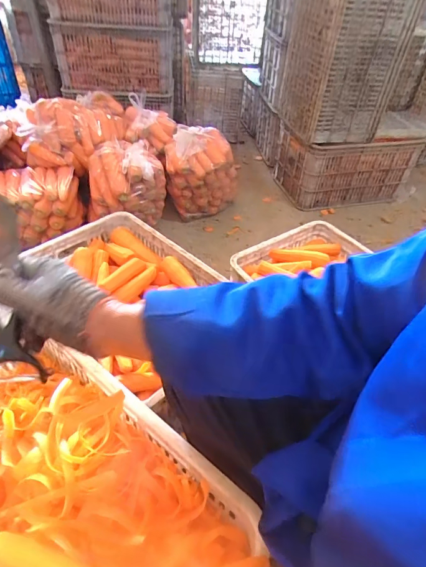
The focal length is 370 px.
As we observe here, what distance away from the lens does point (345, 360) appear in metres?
0.314

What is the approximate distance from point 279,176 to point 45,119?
103.5 cm

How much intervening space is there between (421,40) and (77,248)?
1.375m

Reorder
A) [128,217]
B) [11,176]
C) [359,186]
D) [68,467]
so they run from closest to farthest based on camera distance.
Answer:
[68,467] → [128,217] → [11,176] → [359,186]

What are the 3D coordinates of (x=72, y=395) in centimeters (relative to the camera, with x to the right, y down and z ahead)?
(-24.1, 19.3, 63.0)

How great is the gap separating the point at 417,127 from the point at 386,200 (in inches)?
12.26

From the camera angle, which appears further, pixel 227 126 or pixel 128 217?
pixel 227 126

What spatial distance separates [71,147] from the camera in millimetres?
1321

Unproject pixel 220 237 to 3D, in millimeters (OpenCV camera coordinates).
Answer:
(28, -176, 1413)

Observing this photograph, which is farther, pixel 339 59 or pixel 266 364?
pixel 339 59

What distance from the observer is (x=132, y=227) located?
3.344 feet

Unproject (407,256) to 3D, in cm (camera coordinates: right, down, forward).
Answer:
(15.1, -2.1, 28.5)

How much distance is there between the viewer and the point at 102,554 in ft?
1.576

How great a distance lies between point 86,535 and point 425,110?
6.582ft

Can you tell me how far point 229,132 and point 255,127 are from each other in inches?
6.87

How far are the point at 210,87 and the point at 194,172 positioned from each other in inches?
52.88

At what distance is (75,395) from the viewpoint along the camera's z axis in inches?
24.91

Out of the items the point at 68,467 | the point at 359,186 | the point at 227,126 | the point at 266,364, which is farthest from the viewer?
the point at 227,126

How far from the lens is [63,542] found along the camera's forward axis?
19.09 inches

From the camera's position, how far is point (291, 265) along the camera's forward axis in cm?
89.8

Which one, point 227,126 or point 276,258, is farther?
point 227,126

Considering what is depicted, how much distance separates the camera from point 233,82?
7.578 ft

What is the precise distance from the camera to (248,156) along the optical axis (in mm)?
2009
